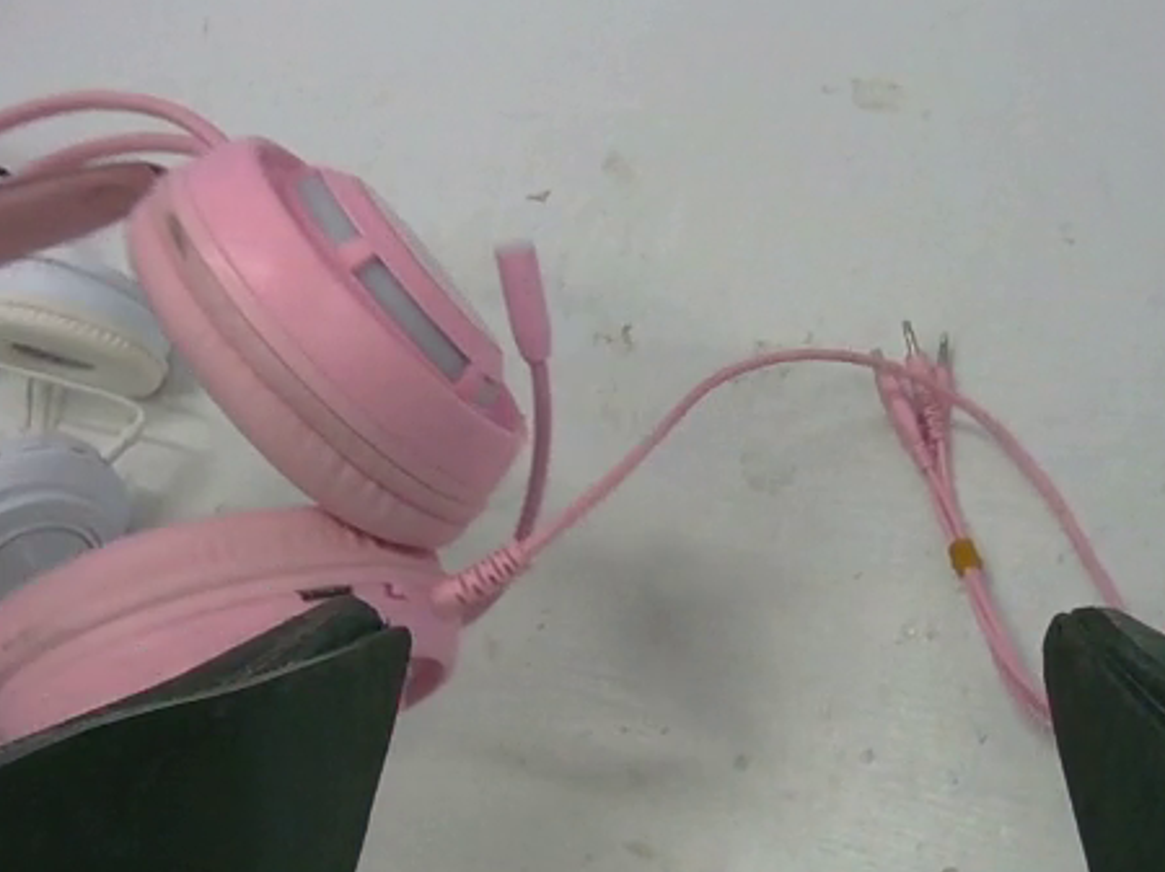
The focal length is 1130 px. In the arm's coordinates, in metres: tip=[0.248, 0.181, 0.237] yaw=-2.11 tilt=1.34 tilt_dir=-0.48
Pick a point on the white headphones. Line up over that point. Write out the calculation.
White headphones: at (42, 319)
Going straight down, the gripper lands at: (908, 865)
Error right in the image ≈ -0.335 m
Error up in the image ≈ 0.217 m
Image right, in the arm's axes = (cos(yaw), sin(yaw)) = (cos(-2.11), sin(-2.11)) = (-0.513, -0.858)
Image up, in the arm's axes = (-sin(yaw), cos(yaw)) = (0.858, -0.513)
Move = error right × image right + error up × image up = -0.335 × (-0.513, -0.858) + 0.217 × (0.858, -0.513) = (0.358, 0.176) m
Goal = tip + move = (0.248, 0.181) + (0.358, 0.176) = (0.606, 0.357) m
Length of the move = √(0.358² + 0.176²) = 0.399 m
Already lined up (within 0.02 m)? 0.399 ≥ 0.02, so no
